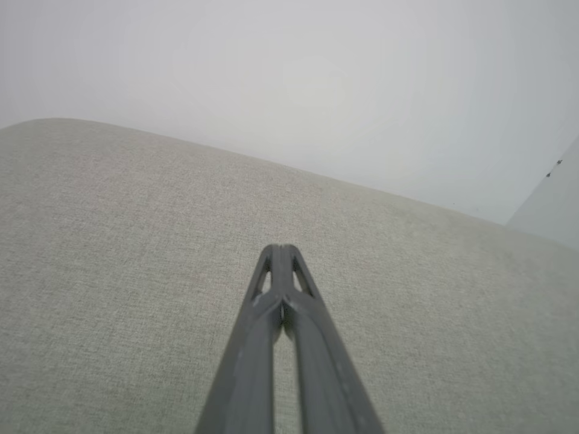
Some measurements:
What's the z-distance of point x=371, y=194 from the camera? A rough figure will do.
46cm

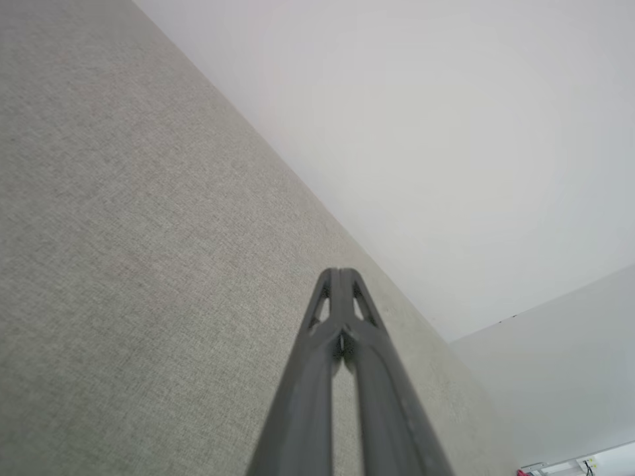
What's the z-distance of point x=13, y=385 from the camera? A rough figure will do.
14cm

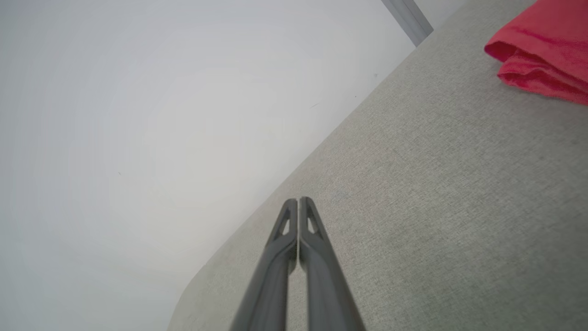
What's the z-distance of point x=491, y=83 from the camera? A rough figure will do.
20cm

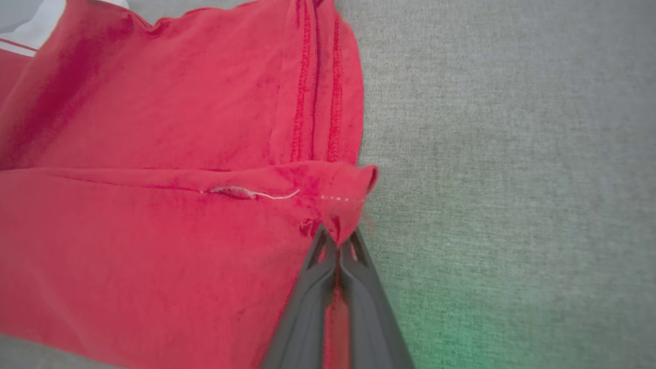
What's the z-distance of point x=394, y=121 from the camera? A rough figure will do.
14cm

